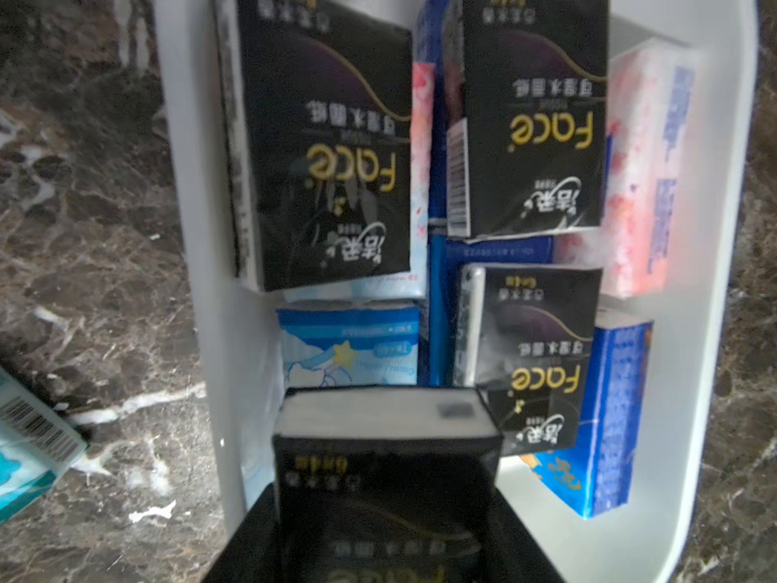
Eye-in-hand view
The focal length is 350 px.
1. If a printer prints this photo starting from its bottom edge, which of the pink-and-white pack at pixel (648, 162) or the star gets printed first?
the star
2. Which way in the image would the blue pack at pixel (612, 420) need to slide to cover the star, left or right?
left
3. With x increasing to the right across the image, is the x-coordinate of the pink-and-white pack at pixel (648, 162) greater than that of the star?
yes
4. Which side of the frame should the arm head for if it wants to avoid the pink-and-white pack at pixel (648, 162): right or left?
left
